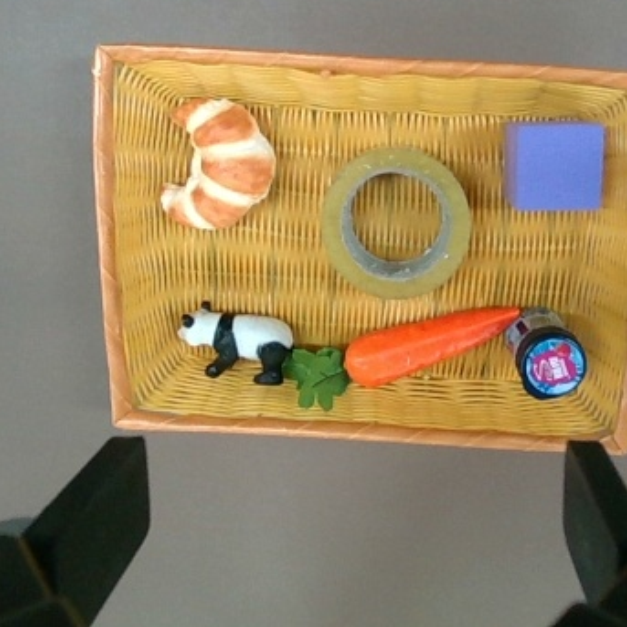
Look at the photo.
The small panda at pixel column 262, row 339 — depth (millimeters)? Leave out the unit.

554

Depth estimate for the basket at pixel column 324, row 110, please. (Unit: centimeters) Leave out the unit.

55.8

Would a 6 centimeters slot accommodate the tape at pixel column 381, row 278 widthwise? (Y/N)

N

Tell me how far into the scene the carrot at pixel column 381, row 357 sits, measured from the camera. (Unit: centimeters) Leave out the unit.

55.3

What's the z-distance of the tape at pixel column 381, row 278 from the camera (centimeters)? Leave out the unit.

52.7

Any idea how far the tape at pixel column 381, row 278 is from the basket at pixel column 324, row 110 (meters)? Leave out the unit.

0.140

